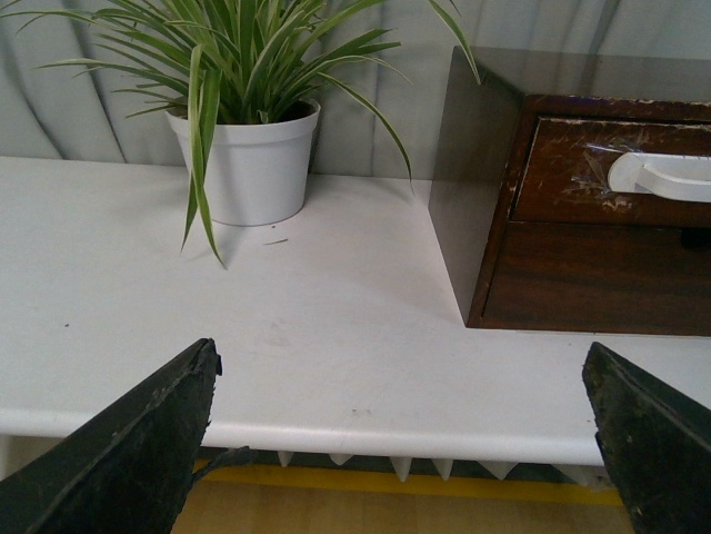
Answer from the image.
1. Compute the norm of the vector from the spot at (x=244, y=408) to the spot at (x=673, y=433). [centimeters]
29.6 cm
2. Is the spot at (x=297, y=97) nearer to the point the photo was taken from than the spot at (x=208, y=306)?
nope
3. Camera distance of the spot at (x=673, y=433) (centimeters)?
7.4 cm
4. Tell which is farther away: the spot at (x=289, y=277) or the spot at (x=244, y=408).
the spot at (x=289, y=277)
5. Work out how far the spot at (x=287, y=344) is from the camera's viewpoint. [centimeters]
38.6 cm
6. If you stretched a string from the spot at (x=289, y=277) straight to the spot at (x=208, y=306), how long would it be (centimeters)?
8.9 cm
7. Camera-to-spot at (x=38, y=391) range (centimeters)?
33.1 cm
